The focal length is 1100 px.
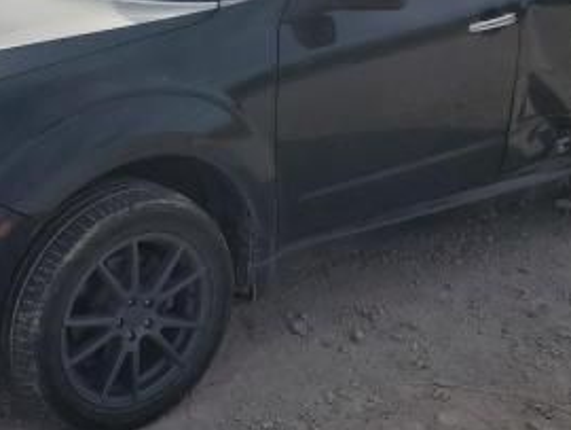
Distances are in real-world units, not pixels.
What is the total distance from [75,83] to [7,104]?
0.20 m

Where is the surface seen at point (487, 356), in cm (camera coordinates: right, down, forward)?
(68, 47, 383)

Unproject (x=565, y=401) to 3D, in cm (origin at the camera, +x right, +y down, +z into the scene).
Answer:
(87, 58, 358)

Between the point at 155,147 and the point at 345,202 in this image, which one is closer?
the point at 155,147

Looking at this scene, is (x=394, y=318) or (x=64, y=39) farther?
(x=394, y=318)

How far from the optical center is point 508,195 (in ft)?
13.8

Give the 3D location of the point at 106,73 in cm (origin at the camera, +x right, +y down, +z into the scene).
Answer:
(-48, -38, 293)

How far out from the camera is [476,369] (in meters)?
3.75

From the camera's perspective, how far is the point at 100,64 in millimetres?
2934

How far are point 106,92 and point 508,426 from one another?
62.1 inches

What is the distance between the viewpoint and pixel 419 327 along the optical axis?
3.99 metres

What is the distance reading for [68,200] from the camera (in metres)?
2.90

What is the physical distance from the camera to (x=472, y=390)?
362cm

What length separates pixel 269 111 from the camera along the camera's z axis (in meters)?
3.28

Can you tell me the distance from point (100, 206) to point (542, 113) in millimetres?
1976

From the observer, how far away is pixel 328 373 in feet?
12.0

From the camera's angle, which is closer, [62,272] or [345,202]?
[62,272]

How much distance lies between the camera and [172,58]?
10.0 feet

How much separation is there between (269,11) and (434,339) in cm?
135

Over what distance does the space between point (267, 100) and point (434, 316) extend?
4.00 ft

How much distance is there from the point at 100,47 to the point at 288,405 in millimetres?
1264
